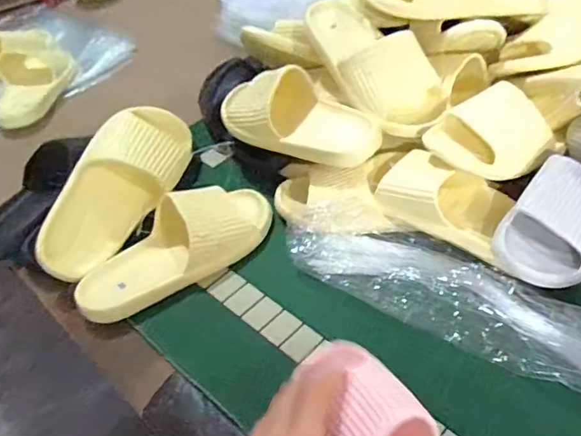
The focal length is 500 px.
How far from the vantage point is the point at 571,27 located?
2.258 feet

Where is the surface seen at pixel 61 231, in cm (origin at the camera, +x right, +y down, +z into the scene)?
(-26.0, 1.9, 61.8)

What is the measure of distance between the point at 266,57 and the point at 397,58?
0.192 metres

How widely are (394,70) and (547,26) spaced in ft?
0.806

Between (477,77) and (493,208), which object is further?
(477,77)

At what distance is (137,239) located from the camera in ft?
2.086

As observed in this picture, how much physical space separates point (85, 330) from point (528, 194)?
1.672 ft

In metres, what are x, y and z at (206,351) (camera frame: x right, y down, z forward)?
(-0.085, 0.142, 0.524)

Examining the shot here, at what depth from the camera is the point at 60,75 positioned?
0.999m

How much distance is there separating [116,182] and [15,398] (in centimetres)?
103.7

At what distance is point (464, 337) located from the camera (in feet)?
1.598

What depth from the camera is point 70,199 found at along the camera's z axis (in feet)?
2.001

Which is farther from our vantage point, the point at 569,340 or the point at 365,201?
the point at 365,201

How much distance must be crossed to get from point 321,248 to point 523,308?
0.761ft

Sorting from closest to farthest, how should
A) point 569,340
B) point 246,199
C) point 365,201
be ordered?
point 569,340 < point 365,201 < point 246,199

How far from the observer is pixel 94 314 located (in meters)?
0.567

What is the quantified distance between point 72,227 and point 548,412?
0.556m

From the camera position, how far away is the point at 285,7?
1.184 m

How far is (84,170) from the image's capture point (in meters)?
0.611

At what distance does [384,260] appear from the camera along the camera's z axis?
1.837 feet

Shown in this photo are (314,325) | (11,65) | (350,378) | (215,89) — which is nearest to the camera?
(350,378)

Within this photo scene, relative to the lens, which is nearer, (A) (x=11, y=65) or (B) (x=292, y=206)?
(B) (x=292, y=206)

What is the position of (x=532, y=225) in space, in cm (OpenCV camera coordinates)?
(26.3, 0.8, 51.4)
